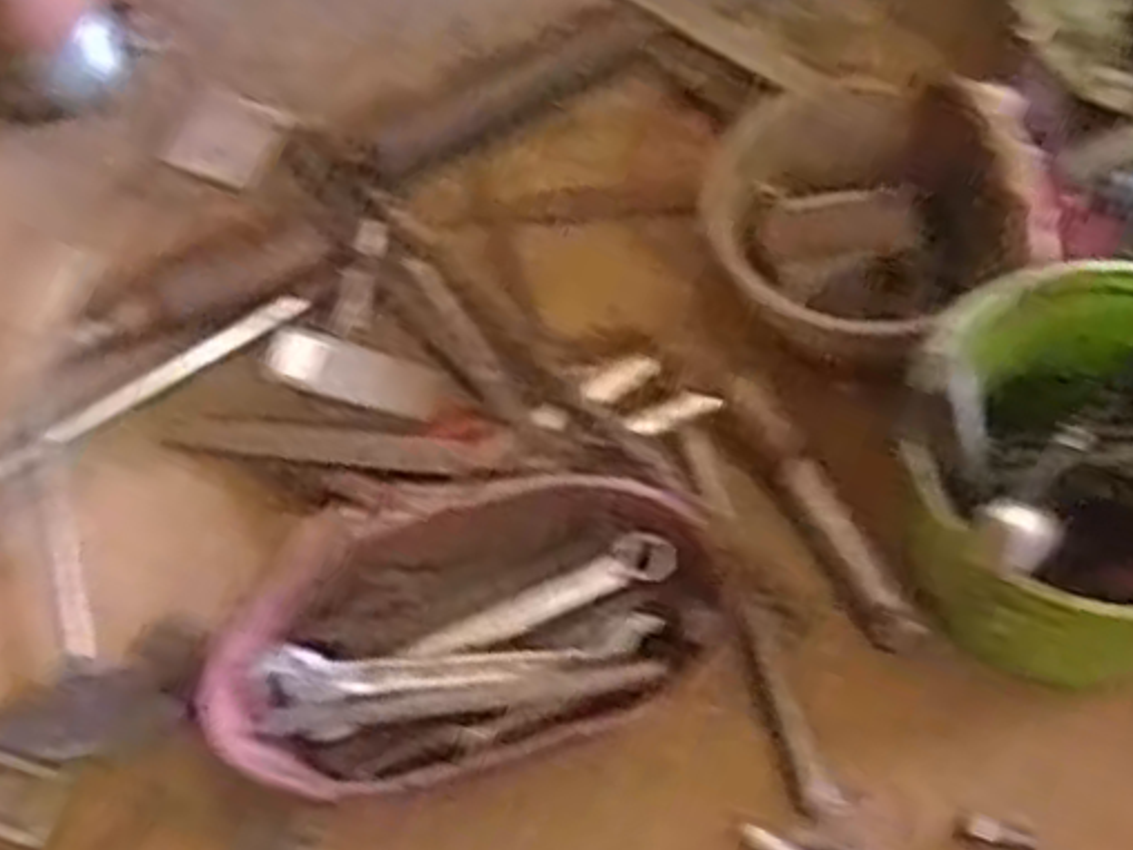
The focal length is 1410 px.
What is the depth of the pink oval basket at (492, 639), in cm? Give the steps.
Edge pixels: (193, 691), (722, 586)
Physical size ≈ 22.9 cm
Size in the image = √((722 − 193)² + (691 − 586)²) = 539 px
Distance = focal length × physical size / size in the image = 1410 × 22.9 / 539 = 59.9 cm
